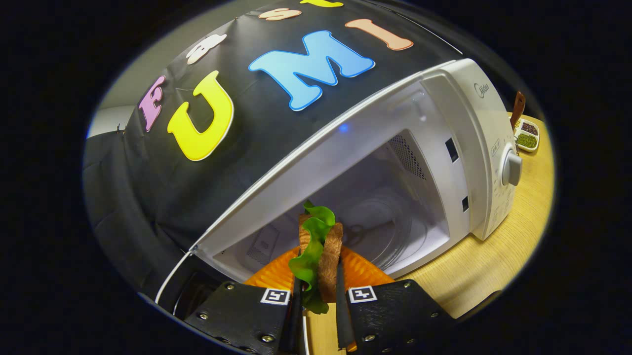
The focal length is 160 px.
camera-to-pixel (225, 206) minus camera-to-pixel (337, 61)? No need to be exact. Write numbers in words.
Five inches.

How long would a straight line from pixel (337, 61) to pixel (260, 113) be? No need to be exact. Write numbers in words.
Twelve inches.

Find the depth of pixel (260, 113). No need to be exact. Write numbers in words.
Fifteen inches.

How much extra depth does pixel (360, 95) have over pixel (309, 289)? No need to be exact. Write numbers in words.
Twelve inches.

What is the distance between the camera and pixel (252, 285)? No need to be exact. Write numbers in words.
Three inches.

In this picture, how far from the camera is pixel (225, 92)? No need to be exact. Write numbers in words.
Fourteen inches.

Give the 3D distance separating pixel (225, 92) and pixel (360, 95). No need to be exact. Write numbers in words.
Seventeen inches.

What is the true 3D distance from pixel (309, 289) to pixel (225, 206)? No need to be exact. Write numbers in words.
Twenty inches.

